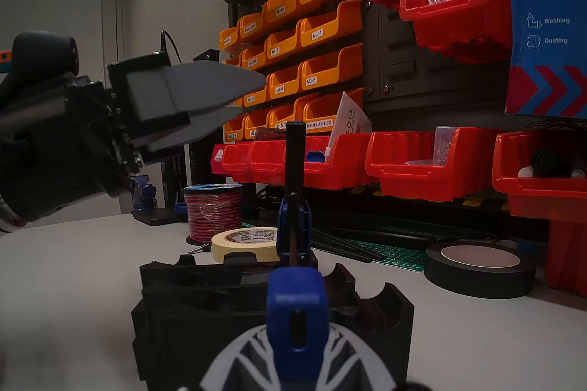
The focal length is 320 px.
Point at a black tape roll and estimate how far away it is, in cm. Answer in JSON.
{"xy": [461, 266], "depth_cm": 30.0}
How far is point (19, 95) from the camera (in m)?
0.168
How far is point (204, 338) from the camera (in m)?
0.137
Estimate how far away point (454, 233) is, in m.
0.482
